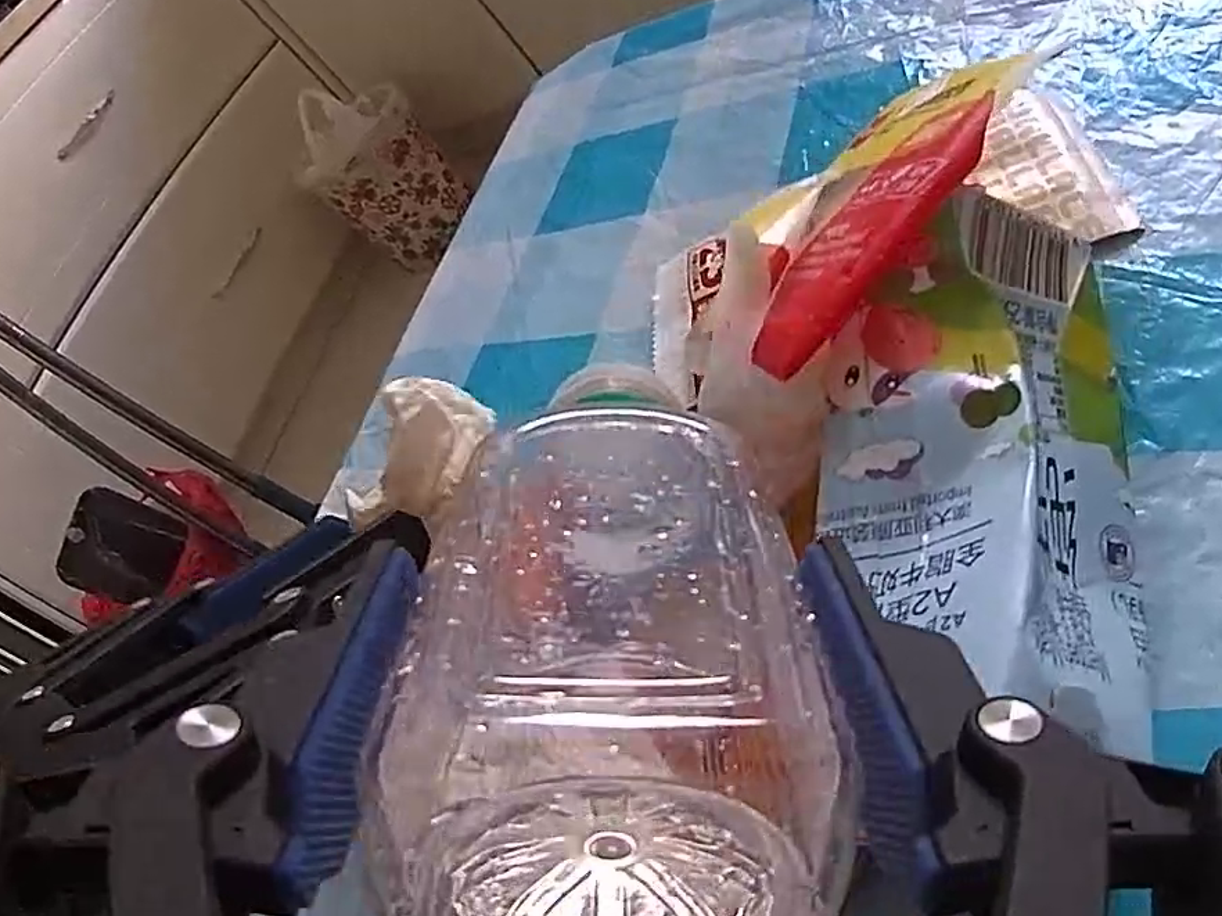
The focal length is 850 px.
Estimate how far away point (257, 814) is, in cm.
6.6
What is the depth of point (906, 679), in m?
0.085
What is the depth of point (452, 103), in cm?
140.2
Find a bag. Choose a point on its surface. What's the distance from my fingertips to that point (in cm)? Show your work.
Where the fingertips would meet: pixel (616, 585), depth ≈ 12.9 cm
Bag: pixel (373, 162), depth ≈ 119.9 cm
Forward = object depth − fingertip depth = 119.9 − 12.9 = 107.0 cm
Right of the fingertips ≈ -34.8 cm
Down from the fingertips ≈ -31.2 cm
Total distance = √(forward² + right² + down²) = √(107.0² + (-34.8)² + (-31.2)²) = 116.8 cm
